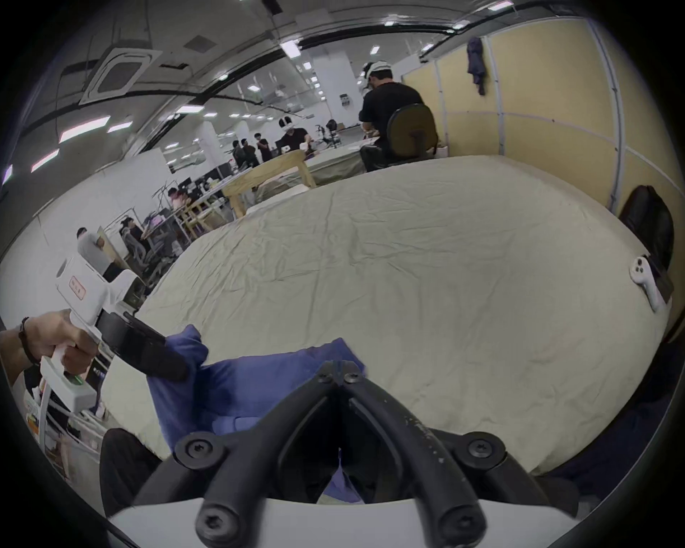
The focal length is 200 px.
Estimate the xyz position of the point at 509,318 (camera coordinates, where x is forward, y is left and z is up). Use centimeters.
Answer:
(21.8, -23.4, -6.2)

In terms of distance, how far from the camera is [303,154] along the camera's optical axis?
1.062 meters

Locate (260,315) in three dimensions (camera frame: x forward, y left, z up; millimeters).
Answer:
(386, 166, -84)

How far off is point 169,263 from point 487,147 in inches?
190.35

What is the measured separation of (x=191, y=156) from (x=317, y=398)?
8650 mm

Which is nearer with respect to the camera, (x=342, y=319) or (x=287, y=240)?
(x=342, y=319)

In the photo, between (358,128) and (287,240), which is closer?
(287,240)

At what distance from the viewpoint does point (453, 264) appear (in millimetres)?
329

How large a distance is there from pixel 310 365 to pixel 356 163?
1.976m

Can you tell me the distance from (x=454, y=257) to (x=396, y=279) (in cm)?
12.0

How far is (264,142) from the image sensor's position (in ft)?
16.249

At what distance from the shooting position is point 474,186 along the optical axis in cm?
53.4

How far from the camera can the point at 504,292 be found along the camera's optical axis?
0.819 ft

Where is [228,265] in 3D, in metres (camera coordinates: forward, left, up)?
(0.624, 0.388, 0.030)

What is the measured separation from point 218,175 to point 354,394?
7.190 meters

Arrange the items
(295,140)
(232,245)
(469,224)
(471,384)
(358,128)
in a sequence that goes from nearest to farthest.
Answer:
(471,384) < (469,224) < (232,245) < (295,140) < (358,128)

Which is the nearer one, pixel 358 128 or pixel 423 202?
pixel 423 202

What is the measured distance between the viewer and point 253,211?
1.058m

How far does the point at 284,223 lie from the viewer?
28.75 inches

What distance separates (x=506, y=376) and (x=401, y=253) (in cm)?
28.9

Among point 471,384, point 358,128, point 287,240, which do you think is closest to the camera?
point 471,384

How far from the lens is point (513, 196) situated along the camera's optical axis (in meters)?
0.432

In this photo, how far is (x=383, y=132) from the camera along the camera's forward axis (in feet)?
4.041
